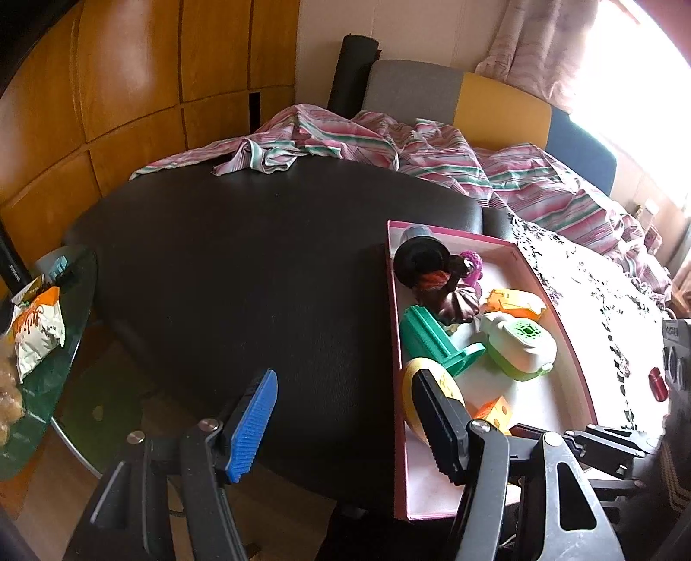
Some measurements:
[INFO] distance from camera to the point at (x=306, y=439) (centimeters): 17.1
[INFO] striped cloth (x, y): (x=389, y=147)
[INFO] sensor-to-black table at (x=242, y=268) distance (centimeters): 28.9
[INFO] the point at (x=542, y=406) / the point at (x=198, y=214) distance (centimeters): 52.6
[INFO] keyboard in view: 0
